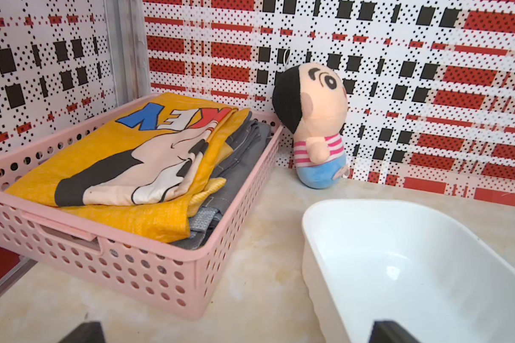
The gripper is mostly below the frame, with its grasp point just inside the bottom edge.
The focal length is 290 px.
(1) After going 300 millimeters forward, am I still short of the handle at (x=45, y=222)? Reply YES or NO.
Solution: NO.
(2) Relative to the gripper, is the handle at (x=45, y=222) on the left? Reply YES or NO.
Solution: YES.
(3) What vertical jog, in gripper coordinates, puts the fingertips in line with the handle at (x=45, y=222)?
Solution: Down by 50 millimeters.
